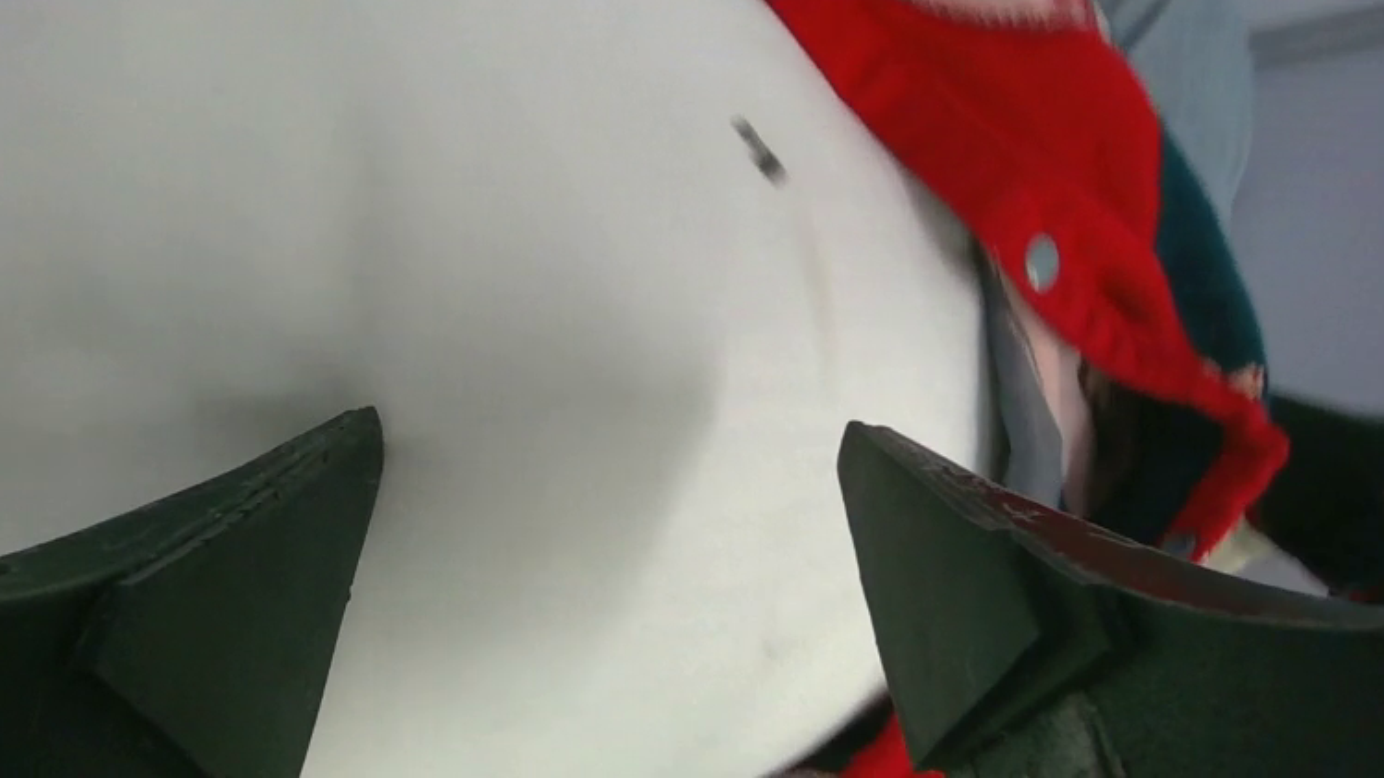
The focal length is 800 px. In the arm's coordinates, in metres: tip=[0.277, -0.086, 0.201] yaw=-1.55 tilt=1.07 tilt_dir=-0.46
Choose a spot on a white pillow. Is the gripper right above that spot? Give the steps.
White pillow: pixel (294, 154)
Going straight down, the gripper lands at: (571, 436)
Error right in the image: about -0.052 m
Error up in the image: about 0.051 m
Image right, in the arm's axes = (cos(yaw), sin(yaw)) = (cos(-1.55), sin(-1.55)) = (0.021, -1.000)
Image up, in the arm's axes = (-sin(yaw), cos(yaw)) = (1.000, 0.021)
Move = error right * image right + error up * image up = -0.052 * (0.021, -1.000) + 0.051 * (1.000, 0.021) = (0.050, 0.053) m
New position = tip + move = (0.277, -0.086) + (0.050, 0.053) = (0.327, -0.033) m
Length of the move = sqrt(0.050^2 + 0.053^2) = 0.073 m
Lined up (within 0.02 m)? 0.073 >= 0.02, so no
